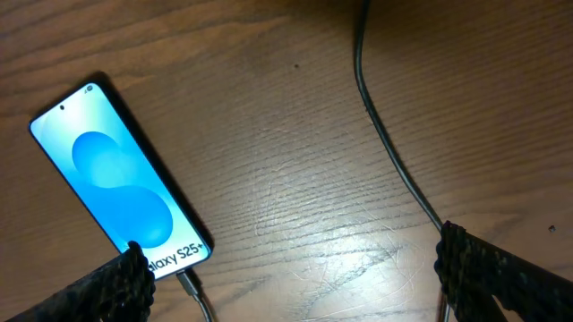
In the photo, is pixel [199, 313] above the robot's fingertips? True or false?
False.

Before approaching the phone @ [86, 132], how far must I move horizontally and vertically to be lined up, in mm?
Left: 144 mm; up: 2 mm.

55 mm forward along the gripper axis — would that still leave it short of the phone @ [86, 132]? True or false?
True.

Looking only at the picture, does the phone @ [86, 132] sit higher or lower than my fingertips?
Higher.

